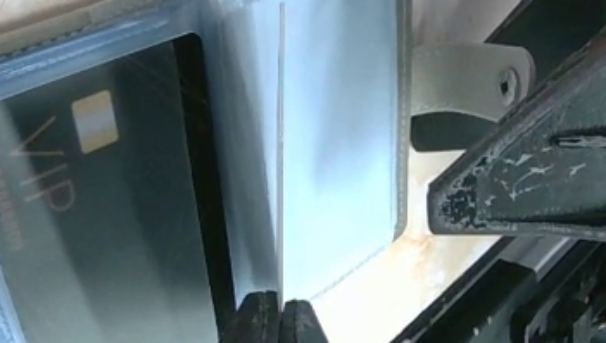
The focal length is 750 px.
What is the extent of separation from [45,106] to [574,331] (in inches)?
12.15

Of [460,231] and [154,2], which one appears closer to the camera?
[154,2]

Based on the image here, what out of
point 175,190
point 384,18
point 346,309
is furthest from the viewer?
point 346,309

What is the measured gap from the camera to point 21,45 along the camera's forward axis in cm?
14.2

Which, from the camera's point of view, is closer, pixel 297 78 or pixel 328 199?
pixel 297 78

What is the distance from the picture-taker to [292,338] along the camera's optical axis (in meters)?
0.116

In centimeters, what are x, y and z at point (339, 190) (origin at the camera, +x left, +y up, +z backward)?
(-1.0, -0.6, -21.7)

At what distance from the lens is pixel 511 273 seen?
35.1 cm

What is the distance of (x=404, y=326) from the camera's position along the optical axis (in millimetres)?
285

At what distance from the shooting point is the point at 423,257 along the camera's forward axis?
10.98 inches

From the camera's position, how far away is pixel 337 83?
20.3 cm

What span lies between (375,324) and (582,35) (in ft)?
0.389

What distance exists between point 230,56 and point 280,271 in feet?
0.212

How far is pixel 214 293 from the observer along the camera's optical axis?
0.198 m

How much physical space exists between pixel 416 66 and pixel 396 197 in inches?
1.64

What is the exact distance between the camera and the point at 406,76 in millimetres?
227

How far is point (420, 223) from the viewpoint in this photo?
269 mm

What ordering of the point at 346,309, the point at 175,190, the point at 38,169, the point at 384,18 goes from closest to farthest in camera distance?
the point at 38,169 → the point at 175,190 → the point at 384,18 → the point at 346,309

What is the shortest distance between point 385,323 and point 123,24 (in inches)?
6.34

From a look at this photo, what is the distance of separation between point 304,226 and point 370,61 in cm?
5.0

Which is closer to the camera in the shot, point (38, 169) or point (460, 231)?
point (38, 169)

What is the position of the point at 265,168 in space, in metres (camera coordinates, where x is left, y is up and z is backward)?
(0.010, 0.001, -0.193)

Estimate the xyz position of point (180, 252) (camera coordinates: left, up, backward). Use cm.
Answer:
(3.1, -2.0, -18.5)
